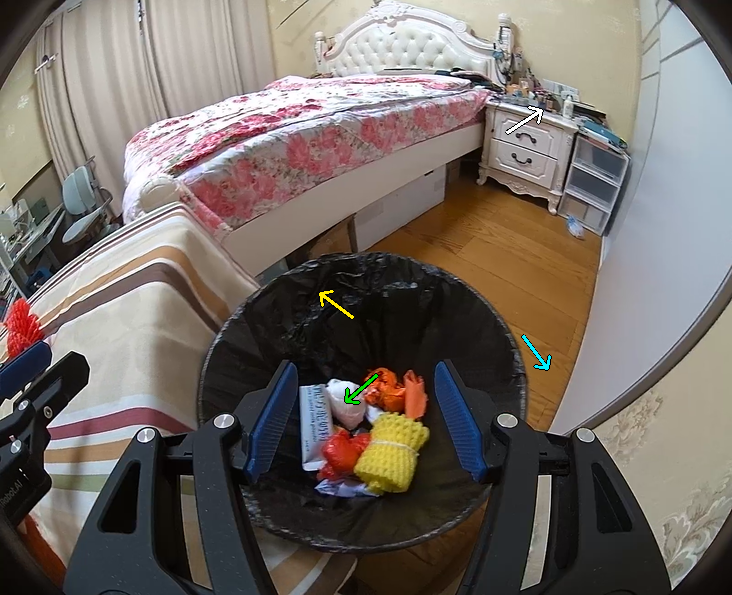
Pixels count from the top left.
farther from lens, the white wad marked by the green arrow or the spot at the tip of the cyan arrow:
the spot at the tip of the cyan arrow
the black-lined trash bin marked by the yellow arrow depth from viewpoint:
28.7 centimeters
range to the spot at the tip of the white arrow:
108.5 centimeters
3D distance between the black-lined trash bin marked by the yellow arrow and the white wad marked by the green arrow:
11.4 centimeters
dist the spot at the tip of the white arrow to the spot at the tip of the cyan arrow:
136.0 centimeters
